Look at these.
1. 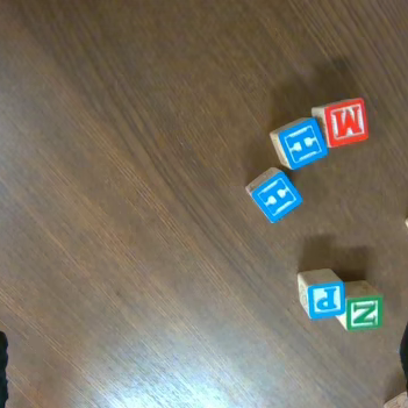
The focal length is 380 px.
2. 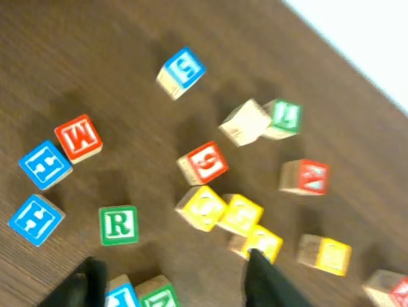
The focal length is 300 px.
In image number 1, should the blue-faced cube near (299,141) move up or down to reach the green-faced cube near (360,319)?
down
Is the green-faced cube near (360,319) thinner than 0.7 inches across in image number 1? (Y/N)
N
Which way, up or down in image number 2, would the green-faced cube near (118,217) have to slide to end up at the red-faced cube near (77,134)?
up
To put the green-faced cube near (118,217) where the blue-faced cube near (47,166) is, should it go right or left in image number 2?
left
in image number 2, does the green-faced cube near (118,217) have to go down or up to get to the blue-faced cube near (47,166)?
up
